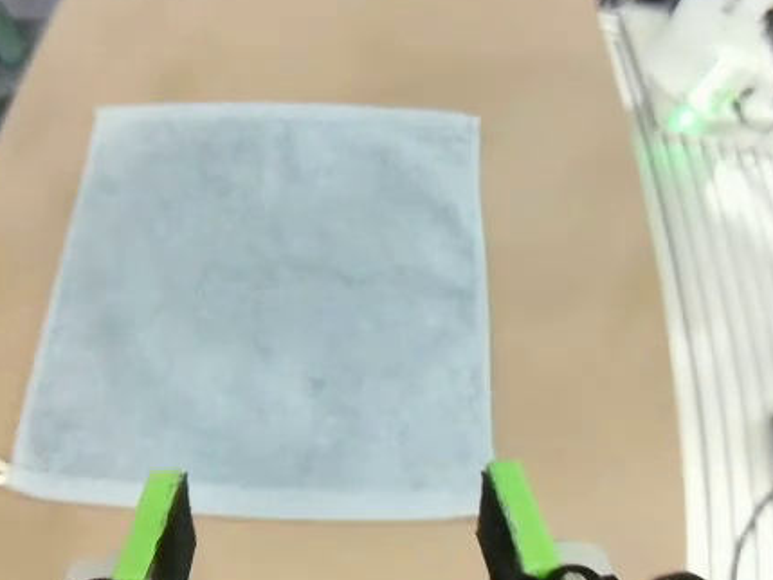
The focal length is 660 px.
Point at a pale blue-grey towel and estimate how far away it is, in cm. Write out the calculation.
Pixel: (263, 307)
Edge pixels: (50, 300), (487, 320)
Apparent size = sqrt((487 - 50)^2 + (320 - 300)^2) = 437 px
Actual size: about 33.7 cm
Distance from the camera = focal length * actual size / apparent size = 660 * 33.7 / 437 = 50.9 cm
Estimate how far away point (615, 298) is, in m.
0.49
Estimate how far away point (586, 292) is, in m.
0.49
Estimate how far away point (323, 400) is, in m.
0.45
